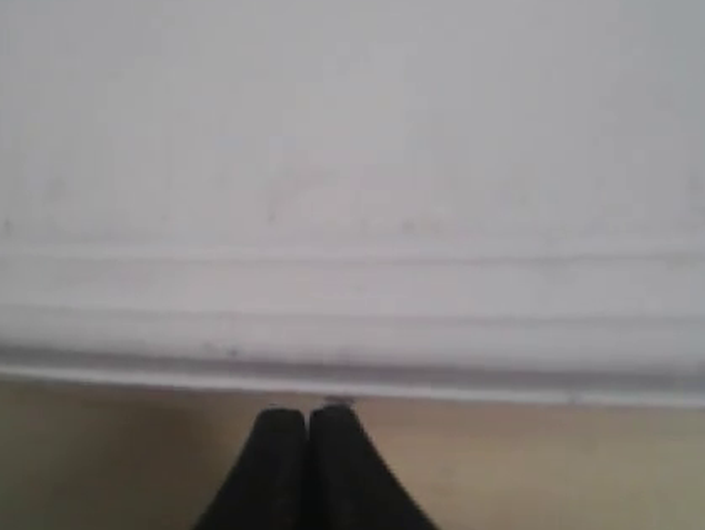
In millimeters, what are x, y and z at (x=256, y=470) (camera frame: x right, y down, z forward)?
(-11, 24, 96)

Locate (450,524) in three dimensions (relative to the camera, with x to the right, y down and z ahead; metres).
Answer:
(0.017, 0.047, 0.154)

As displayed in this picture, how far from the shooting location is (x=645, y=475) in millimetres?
149

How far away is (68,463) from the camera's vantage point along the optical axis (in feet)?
0.60

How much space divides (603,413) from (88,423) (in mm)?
109

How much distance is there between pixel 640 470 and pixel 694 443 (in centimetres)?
1.0

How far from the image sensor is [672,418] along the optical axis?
0.15 meters

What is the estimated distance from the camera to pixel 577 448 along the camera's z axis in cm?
15.3

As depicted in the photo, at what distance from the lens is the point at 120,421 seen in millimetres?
182

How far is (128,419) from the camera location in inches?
7.15

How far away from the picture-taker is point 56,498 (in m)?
0.18

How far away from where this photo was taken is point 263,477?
95 millimetres

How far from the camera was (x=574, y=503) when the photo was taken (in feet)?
0.49

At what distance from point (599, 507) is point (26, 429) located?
12.4 cm

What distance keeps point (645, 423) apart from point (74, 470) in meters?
0.12

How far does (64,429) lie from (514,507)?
9.9 cm

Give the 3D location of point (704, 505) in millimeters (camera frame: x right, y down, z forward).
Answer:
(58, 40, 145)
